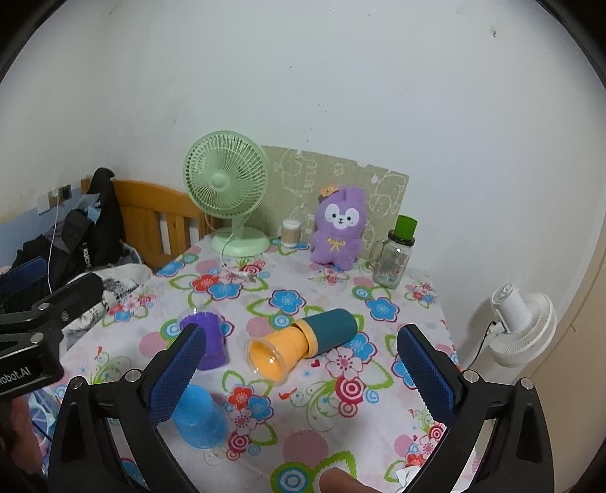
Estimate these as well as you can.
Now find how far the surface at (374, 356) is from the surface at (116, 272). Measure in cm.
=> 79.9
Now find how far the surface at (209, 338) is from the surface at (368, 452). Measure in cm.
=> 27.6
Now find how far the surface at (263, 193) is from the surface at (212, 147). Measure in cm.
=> 16.2
